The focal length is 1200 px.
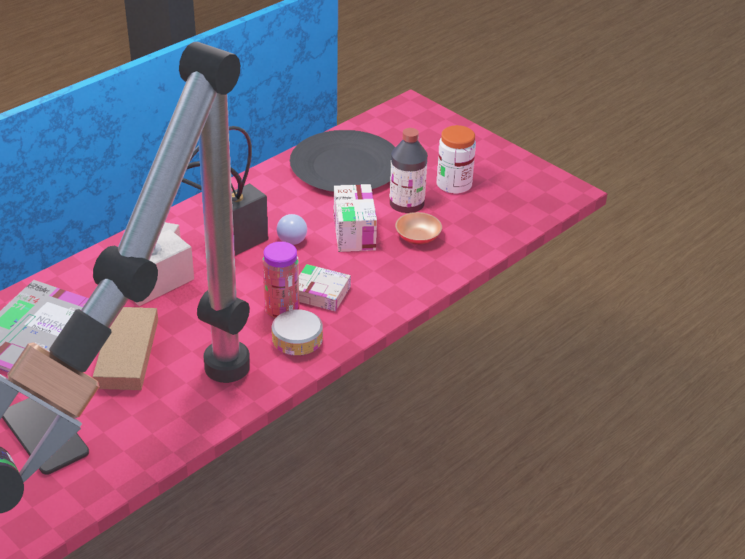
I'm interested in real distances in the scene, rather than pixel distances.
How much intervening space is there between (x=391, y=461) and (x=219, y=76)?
1.633m

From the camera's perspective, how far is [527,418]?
3.166 m

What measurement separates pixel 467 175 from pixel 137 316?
28.10 inches

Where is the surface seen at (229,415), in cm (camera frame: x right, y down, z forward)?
(-22.4, 21.3, 188.6)

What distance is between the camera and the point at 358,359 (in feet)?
6.606

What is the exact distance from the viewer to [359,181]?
7.827ft

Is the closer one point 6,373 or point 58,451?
point 58,451

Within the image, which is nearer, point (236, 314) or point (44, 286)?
point (236, 314)

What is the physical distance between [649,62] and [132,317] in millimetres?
3170

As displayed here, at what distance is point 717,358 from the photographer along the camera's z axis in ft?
11.040

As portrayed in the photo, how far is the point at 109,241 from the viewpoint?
7.291ft

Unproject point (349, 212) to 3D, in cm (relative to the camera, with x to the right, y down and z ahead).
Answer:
(-4.2, -12.3, 219.2)

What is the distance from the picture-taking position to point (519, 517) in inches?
114.48

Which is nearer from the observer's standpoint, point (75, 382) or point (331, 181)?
point (75, 382)

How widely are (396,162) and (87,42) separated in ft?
9.093

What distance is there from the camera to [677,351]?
3.384 m

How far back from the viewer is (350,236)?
7.198 feet
